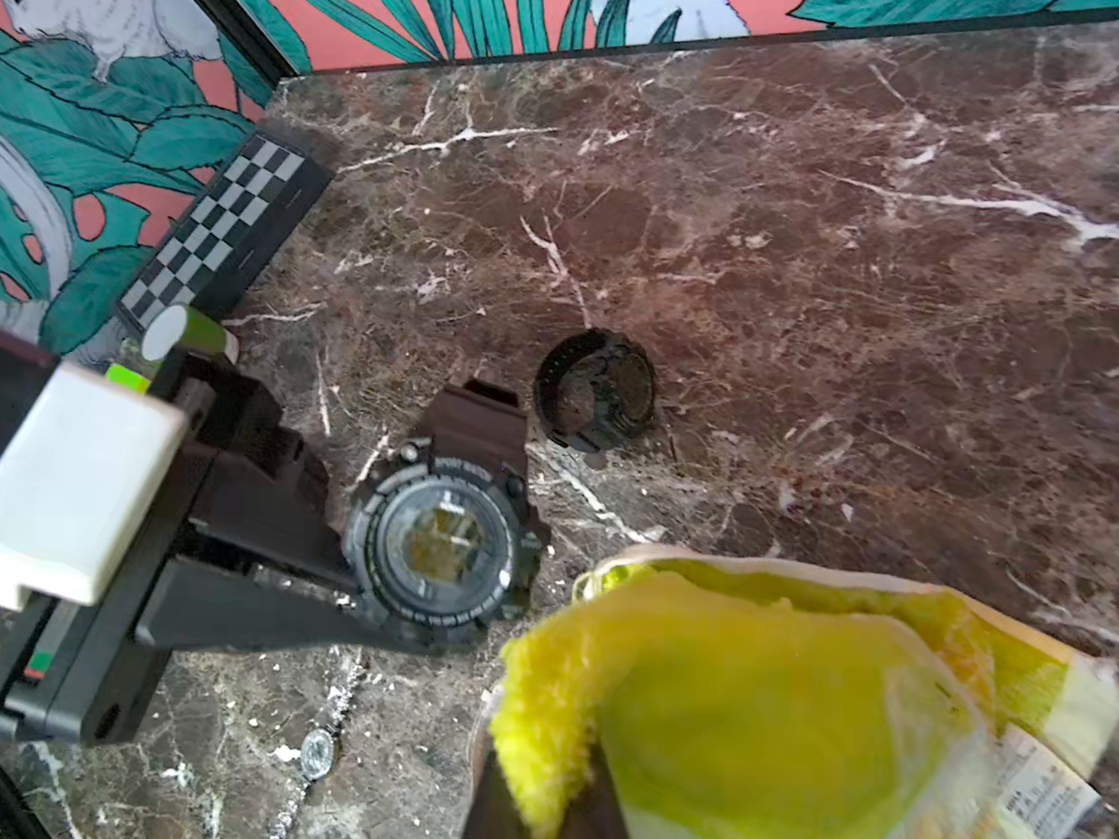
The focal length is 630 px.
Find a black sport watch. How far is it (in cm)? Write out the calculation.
Location: (447, 537)
Edges: (345, 537), (528, 500)
Apparent size = √((528 − 345)² + (537 − 500)²) = 187 px
True size ≈ 4.7 cm
Distance = focal length × true size / apparent size = 630 × 4.7 / 187 = 15.8 cm
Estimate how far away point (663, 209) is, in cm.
46.4
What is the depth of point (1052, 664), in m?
0.256
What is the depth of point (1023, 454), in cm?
30.8
